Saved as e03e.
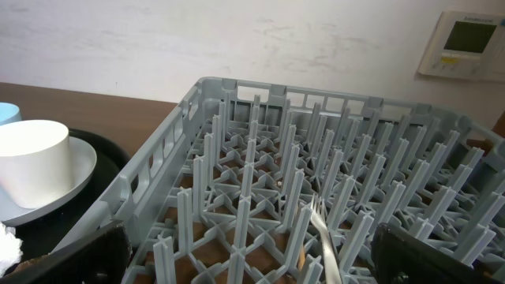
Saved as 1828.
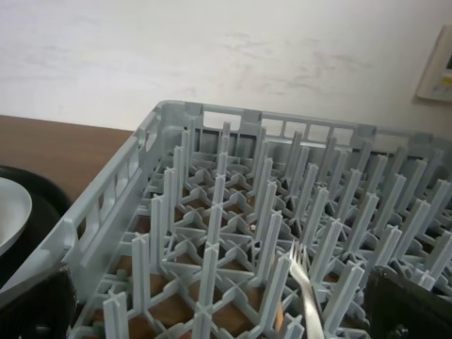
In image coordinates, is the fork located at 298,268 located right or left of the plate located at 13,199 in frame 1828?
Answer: right
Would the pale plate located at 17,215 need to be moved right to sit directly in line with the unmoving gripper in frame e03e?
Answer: yes
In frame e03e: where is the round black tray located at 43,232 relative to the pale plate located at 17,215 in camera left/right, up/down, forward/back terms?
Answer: 2.8 cm right, then 1.8 cm down, then 0.1 cm back
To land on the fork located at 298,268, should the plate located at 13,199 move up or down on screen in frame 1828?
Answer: down
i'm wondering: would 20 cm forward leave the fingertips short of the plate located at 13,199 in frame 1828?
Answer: yes
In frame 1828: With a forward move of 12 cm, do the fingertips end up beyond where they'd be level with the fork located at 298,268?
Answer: no
